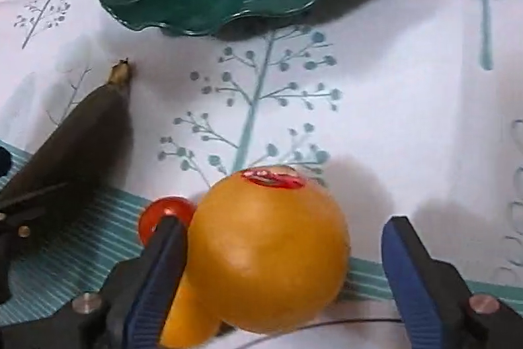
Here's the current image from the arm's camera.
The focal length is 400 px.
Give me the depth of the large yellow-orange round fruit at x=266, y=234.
The distance from the camera to the large yellow-orange round fruit at x=266, y=234 is 4.0 inches.
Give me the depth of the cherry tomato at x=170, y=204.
The distance from the camera to the cherry tomato at x=170, y=204 is 5.7 inches.
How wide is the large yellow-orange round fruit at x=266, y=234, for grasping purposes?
The estimated width of the large yellow-orange round fruit at x=266, y=234 is 1.8 inches.
